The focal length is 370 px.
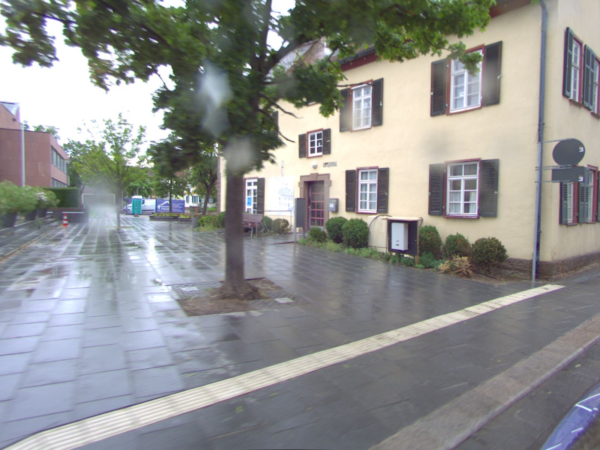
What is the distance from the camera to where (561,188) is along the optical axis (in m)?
9.36

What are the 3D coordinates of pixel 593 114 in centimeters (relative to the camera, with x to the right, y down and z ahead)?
(840, -305, 1090)

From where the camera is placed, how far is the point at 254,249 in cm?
1138

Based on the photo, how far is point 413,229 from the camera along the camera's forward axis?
1009 centimetres

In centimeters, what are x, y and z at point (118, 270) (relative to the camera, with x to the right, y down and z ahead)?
(-386, 93, 781)

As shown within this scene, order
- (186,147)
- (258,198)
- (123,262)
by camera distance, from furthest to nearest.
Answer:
(258,198), (123,262), (186,147)

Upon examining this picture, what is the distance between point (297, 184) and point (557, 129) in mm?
9708

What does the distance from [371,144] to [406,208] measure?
8.56 ft

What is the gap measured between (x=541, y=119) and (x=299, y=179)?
30.3 feet

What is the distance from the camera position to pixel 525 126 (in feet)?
31.1

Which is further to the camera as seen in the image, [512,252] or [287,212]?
[287,212]

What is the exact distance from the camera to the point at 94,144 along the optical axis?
2346 centimetres

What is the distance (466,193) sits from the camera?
450 inches

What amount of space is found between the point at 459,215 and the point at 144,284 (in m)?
8.53

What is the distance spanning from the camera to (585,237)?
10.7 meters

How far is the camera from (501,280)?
8.71 metres

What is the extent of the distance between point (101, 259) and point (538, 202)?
10740 millimetres

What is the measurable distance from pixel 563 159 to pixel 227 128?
7.68 m

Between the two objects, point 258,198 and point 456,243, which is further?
point 258,198

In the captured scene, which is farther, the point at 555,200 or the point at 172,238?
the point at 172,238

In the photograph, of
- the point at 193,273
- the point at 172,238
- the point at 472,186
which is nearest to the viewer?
the point at 193,273

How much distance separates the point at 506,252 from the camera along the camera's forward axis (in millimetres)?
9263

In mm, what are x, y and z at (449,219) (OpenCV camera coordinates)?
(4393, -165, 11117)
